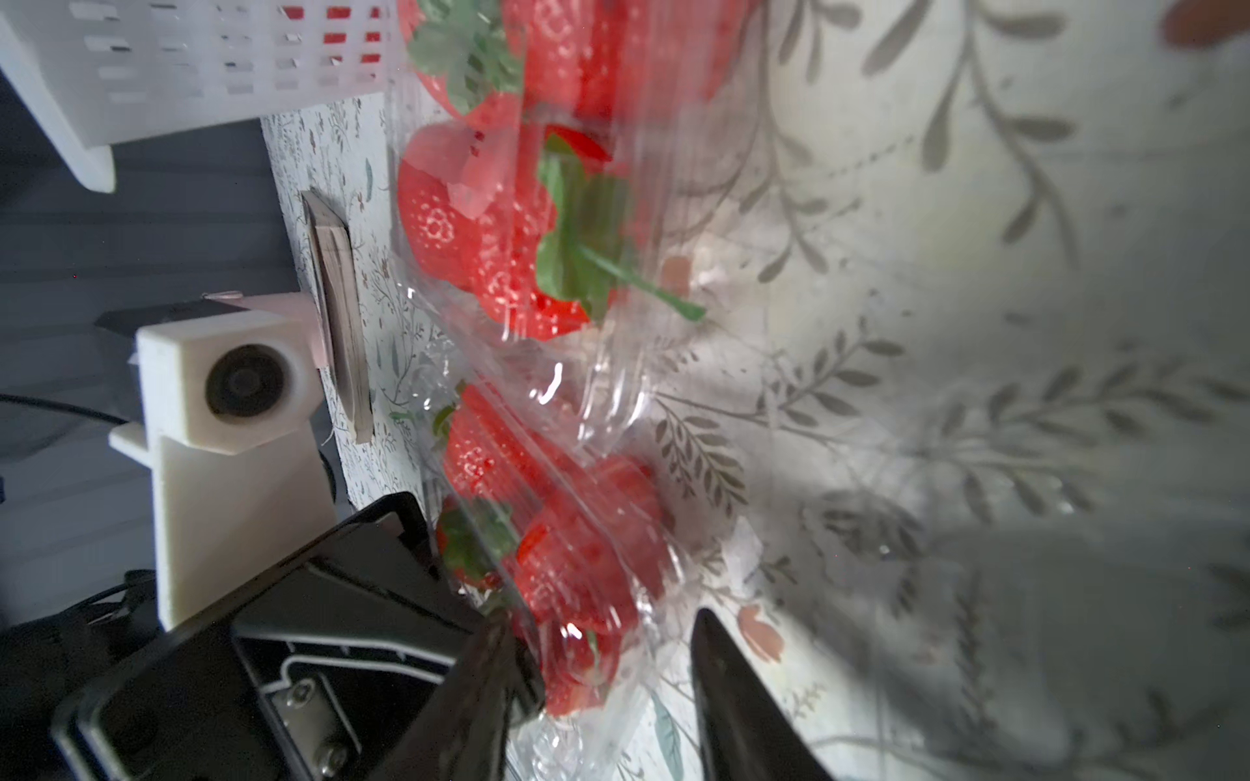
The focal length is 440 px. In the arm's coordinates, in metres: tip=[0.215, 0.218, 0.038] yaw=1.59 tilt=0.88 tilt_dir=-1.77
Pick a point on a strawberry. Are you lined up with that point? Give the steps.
Strawberry: pixel (575, 567)
Where the gripper would land, going straight down: (634, 615)
Gap right in the image ≈ -0.013 m
Gap up in the image ≈ 0.007 m
Image right, in the arm's axes = (cos(yaw), sin(yaw)) = (cos(1.59), sin(1.59)) = (-0.019, 1.000)
Image up, in the arm's axes = (-sin(yaw), cos(yaw)) = (-1.000, -0.019)
Move = gap right × image right + gap up × image up = -0.013 × (-0.019, 1.000) + 0.007 × (-1.000, -0.019) = (-0.007, -0.013) m
Target = tip + move = (0.215, 0.218) + (-0.007, -0.013) = (0.208, 0.205) m
Length of the move = √((-0.007)² + (-0.013)²) = 0.015 m
Lined up (within 0.02 m)? 0.015 < 0.02, so yes
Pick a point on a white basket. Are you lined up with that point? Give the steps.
White basket: pixel (119, 69)
Where the gripper would land, going straight down: (634, 615)
Gap right in the image ≈ -0.147 m
Gap up in the image ≈ 0.121 m
Image right, in the arm's axes = (cos(yaw), sin(yaw)) = (cos(1.59), sin(1.59)) = (-0.019, 1.000)
Image up, in the arm's axes = (-sin(yaw), cos(yaw)) = (-1.000, -0.019)
Move = gap right × image right + gap up × image up = -0.147 × (-0.019, 1.000) + 0.121 × (-1.000, -0.019) = (-0.118, -0.149) m
Target = tip + move = (0.215, 0.218) + (-0.118, -0.149) = (0.097, 0.069) m
Length of the move = √((-0.118)² + (-0.149)²) = 0.190 m
Lined up (within 0.02 m)? 0.190 ≥ 0.02, so no
